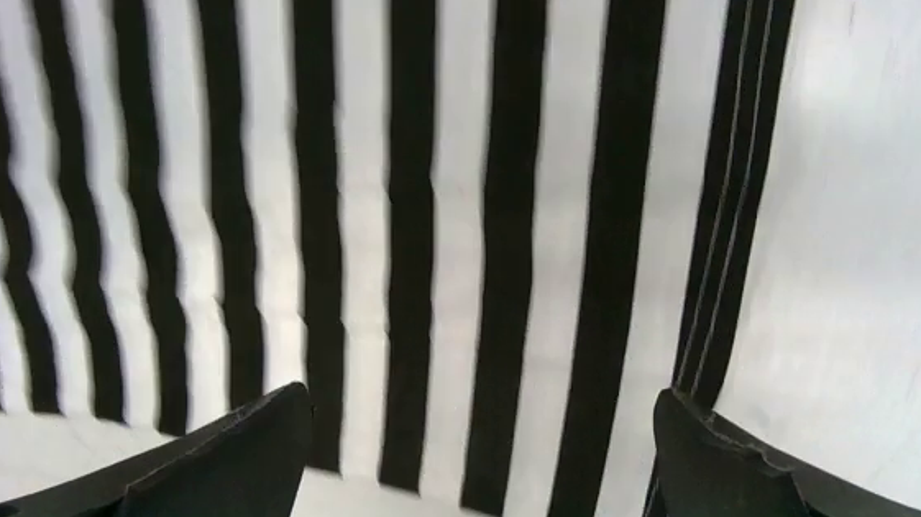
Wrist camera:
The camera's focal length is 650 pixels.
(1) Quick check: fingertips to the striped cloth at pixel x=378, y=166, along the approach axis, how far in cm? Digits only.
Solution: 12.0
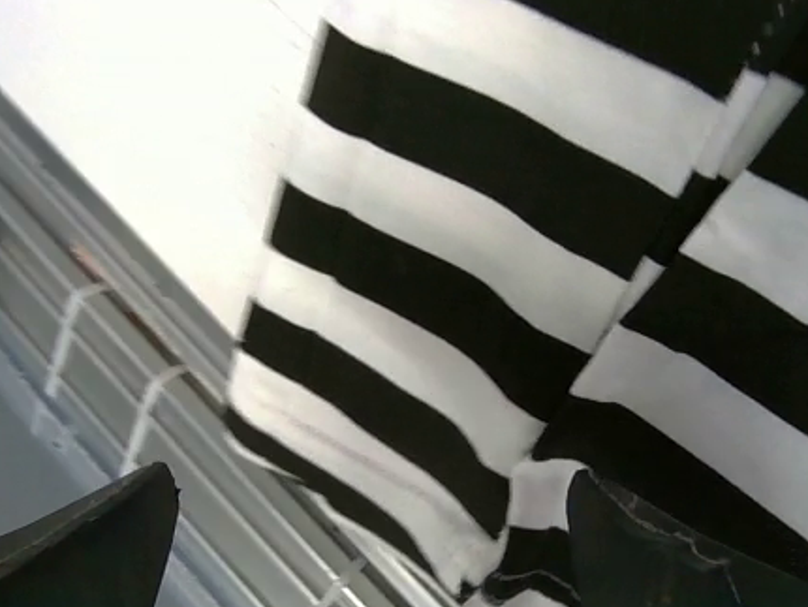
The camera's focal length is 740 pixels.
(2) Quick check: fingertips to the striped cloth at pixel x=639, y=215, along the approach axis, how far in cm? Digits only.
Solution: 4.5
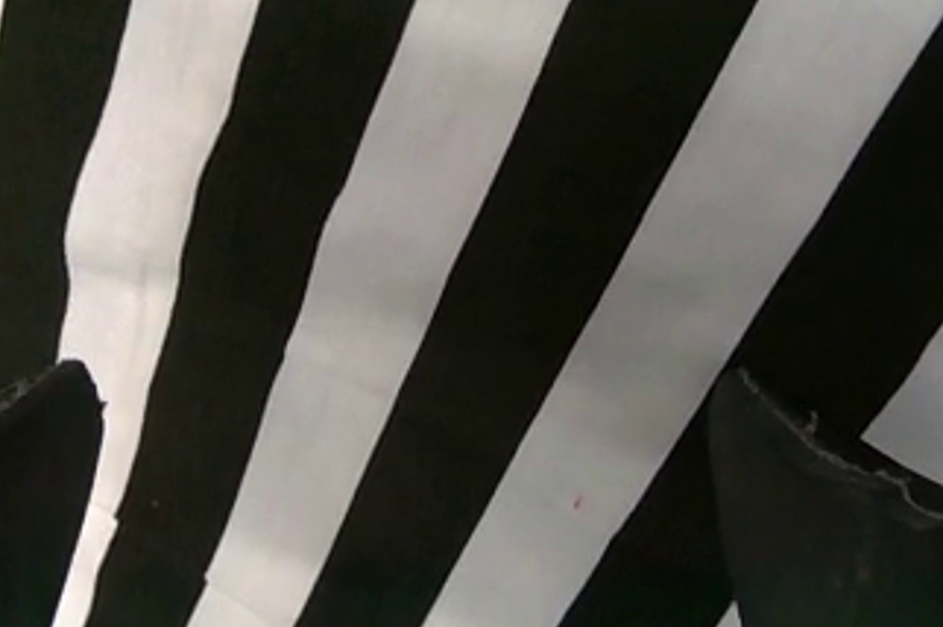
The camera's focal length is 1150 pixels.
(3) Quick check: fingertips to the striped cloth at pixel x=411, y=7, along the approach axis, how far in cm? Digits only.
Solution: 3.9
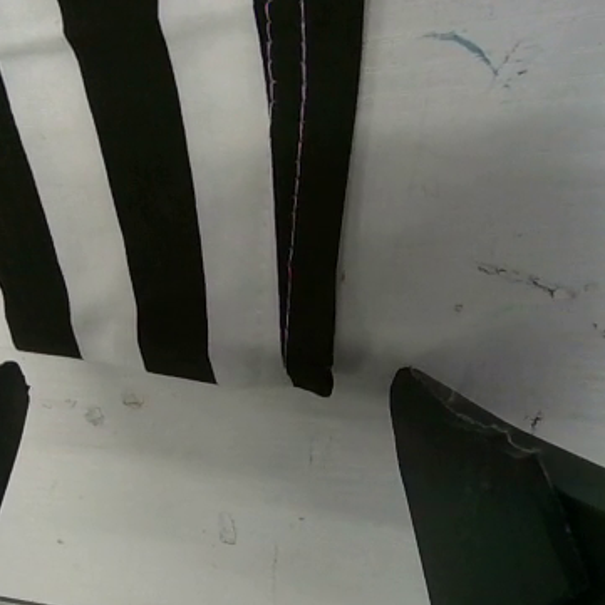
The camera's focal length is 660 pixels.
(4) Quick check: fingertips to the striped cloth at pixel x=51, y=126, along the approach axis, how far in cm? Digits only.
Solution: 3.8
